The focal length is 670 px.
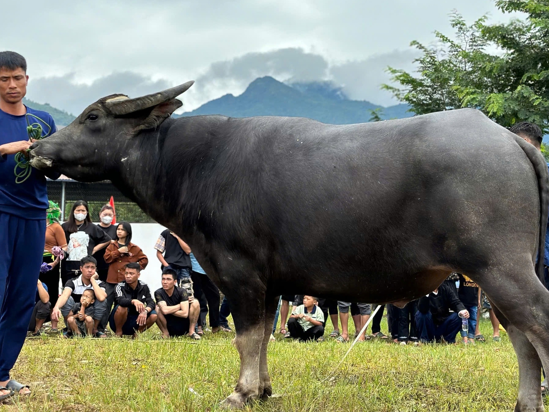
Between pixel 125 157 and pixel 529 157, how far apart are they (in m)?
3.02

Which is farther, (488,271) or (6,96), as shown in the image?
(6,96)

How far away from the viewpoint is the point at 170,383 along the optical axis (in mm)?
5626

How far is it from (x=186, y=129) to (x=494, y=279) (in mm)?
2625

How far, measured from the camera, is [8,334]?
17.0 ft

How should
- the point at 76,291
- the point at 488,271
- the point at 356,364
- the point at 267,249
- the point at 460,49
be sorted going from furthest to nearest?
the point at 460,49, the point at 76,291, the point at 356,364, the point at 267,249, the point at 488,271

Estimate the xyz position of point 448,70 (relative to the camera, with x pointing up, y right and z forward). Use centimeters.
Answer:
(495, 638, 2453)

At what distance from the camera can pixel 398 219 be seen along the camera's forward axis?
4334mm

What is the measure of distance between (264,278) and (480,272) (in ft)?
5.12

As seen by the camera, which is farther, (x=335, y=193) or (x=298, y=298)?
(x=298, y=298)

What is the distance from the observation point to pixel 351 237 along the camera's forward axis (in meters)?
4.48

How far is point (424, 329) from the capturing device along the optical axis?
37.8 ft

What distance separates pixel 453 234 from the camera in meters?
4.13

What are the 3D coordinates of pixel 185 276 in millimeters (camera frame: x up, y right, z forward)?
(-1222, -1552, 11630)

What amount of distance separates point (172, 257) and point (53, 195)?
1885cm

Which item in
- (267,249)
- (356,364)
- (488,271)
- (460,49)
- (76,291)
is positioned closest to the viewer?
(488,271)

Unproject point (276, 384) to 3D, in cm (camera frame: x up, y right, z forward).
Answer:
(-160, 2, 598)

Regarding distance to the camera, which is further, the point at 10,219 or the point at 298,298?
the point at 298,298

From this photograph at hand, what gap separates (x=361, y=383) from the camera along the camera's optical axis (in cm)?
610

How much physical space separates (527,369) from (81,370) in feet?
13.4

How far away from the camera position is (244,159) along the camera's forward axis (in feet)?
16.3

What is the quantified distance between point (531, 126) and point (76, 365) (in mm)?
4963

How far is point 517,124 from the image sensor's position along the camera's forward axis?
247 inches
